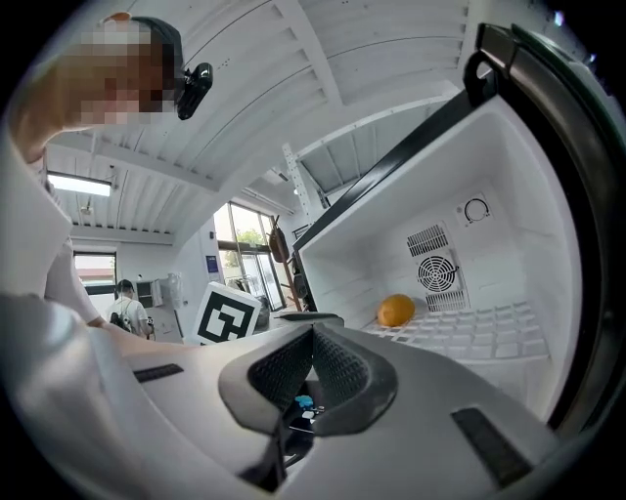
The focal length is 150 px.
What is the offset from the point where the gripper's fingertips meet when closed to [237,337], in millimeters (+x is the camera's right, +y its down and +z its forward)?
(-72, 37, 24)

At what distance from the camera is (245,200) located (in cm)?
491.5

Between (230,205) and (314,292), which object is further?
(230,205)

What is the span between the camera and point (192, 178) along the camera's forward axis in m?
1.446

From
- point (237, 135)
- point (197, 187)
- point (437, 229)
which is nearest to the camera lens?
point (437, 229)

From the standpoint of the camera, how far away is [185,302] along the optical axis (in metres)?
2.200

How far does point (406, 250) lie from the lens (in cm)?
32.1

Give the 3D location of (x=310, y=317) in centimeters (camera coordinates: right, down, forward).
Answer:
(-0.4, 10.3, 21.4)

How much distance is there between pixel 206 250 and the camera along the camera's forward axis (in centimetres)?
321.0

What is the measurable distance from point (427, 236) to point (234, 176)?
7.148ft

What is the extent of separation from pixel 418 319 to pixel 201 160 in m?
2.335

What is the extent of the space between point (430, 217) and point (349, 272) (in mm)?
230

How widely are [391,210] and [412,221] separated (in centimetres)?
12.7

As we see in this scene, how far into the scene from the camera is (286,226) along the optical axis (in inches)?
273.67

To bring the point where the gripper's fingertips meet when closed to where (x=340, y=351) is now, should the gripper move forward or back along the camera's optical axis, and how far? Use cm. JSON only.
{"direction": "back", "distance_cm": 3.8}

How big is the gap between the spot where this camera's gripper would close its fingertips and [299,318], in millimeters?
115

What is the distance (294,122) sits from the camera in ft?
4.523

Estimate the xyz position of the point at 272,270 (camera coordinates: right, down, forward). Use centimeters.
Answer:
(-161.9, 81.7, 569.1)

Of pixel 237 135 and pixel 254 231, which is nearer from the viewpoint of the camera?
pixel 237 135

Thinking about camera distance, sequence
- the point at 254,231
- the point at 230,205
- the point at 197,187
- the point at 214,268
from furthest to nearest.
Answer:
the point at 254,231, the point at 230,205, the point at 214,268, the point at 197,187

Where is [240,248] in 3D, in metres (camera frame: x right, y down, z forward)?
(-2.385, -0.061, 4.524)

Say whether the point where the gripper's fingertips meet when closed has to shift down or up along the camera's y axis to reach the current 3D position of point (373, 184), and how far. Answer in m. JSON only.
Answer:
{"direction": "up", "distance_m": 0.127}

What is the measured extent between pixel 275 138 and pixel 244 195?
153.16 inches

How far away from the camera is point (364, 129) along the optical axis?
67.9 cm

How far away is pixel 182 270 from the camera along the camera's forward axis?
8.165 feet

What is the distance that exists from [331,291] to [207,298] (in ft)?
0.835

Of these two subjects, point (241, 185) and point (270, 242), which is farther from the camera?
point (241, 185)
